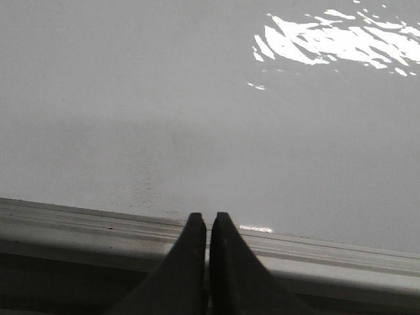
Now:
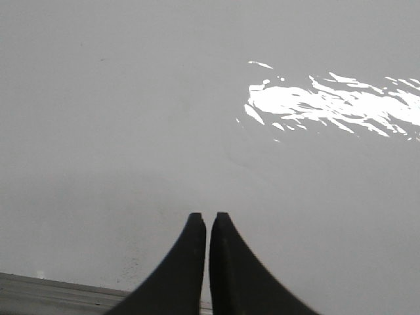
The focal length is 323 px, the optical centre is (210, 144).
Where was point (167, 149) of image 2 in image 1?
[177, 68]
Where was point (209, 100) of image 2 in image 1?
[222, 9]
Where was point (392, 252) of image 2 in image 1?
out of view
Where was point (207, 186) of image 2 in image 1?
[222, 108]
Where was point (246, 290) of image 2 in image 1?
on the gripper
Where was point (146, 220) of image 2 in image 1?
[157, 144]
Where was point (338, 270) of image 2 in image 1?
[365, 193]
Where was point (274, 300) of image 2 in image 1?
on the gripper
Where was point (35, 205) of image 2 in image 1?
[38, 129]
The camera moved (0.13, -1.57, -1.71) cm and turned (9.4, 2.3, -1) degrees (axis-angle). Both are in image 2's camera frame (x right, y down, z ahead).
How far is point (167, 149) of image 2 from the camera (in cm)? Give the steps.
Same point in image 1: (177, 68)
Lens distortion: small
With the camera's turn undone = (177, 68) rotated by (-9.4, -2.3, 1) degrees = (166, 121)
Parallax in y = 121 - 149 = -28 px
Pixels from centre = 121 - 144 = -23 px
Depth = (focal length · move down - pixels from centre · move ahead) / parallax = (323 · (-1.57) - (-23) · (-1.71)) / (-28) = (-507.11 - 39.33) / (-28) = -546.44 / (-28) = 19.5 cm
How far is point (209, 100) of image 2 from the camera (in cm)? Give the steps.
Same point in image 1: (222, 9)
Lens distortion: small
With the camera's turn undone = (222, 9) rotated by (-9.4, -2.3, 1) degrees = (210, 68)
Parallax in y = 68 - 100 = -32 px
Pixels from centre = 68 - 144 = -76 px
Depth = (focal length · move down - pixels from centre · move ahead) / parallax = (323 · (-1.57) - (-76) · (-1.71)) / (-32) = (-507.11 - 129.96) / (-32) = -637.07 / (-32) = 19.9 cm
